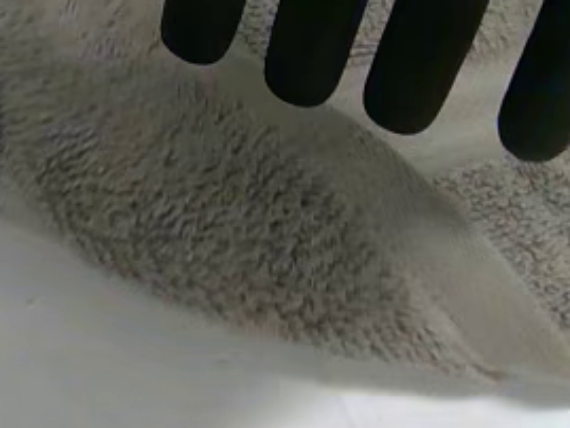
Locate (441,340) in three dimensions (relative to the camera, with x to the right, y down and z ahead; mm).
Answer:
(36, 29, 194)

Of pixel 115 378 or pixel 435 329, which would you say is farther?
pixel 435 329

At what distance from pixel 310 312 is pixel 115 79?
0.216 feet

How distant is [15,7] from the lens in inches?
6.95

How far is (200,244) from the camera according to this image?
170mm

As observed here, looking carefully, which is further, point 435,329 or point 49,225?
point 435,329

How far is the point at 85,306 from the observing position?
0.152 m

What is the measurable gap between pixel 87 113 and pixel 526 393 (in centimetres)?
12.1

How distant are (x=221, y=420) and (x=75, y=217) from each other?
1.86 inches

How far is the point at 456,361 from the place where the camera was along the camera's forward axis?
0.636 ft

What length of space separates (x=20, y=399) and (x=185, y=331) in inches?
1.38

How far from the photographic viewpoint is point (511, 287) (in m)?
0.218

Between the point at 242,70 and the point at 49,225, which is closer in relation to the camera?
the point at 49,225

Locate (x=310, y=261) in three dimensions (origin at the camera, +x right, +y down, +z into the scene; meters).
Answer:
(0.005, 0.010, 0.184)

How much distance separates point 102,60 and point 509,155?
124 millimetres

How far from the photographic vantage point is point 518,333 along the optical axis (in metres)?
0.210

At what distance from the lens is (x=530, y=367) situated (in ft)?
0.679

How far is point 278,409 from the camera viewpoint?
0.535ft

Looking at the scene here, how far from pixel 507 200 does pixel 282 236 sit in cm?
8.1

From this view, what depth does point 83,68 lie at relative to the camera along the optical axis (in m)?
0.178

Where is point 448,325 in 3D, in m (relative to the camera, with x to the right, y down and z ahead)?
(0.038, 0.026, 0.198)
